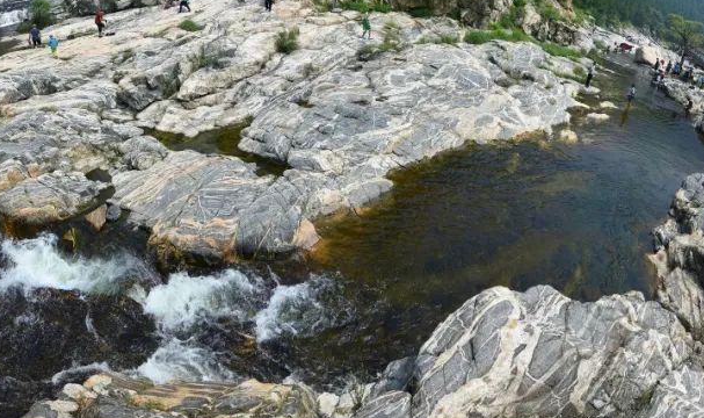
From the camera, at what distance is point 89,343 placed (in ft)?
47.0

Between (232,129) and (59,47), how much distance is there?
17.3m

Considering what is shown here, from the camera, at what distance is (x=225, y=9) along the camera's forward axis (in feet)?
133

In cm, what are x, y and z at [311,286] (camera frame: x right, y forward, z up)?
(-135, 1742, -239)

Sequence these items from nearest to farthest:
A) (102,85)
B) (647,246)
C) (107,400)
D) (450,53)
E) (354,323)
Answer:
(107,400), (354,323), (647,246), (102,85), (450,53)

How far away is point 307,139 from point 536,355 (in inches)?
597

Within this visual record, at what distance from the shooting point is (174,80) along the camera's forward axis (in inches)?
1177

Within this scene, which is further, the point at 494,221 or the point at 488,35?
the point at 488,35

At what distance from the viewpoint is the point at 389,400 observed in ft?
39.8

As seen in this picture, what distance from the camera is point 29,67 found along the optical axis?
29202mm

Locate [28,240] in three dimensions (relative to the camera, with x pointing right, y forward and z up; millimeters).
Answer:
(-11015, 17295, -1121)

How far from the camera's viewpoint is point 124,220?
62.7 feet

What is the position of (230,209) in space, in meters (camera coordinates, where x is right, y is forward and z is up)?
(-4.26, 18.82, -0.02)

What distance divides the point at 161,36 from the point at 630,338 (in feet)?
105

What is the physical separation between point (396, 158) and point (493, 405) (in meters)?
15.0

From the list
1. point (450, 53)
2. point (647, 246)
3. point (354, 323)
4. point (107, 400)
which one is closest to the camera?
point (107, 400)

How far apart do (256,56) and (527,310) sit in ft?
77.4

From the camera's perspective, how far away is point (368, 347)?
15.6 metres

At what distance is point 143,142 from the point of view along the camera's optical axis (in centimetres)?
2323

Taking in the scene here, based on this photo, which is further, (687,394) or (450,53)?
(450,53)

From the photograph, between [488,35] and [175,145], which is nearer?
[175,145]

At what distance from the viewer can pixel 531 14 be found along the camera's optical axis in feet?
168

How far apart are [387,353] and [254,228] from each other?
5.95 m
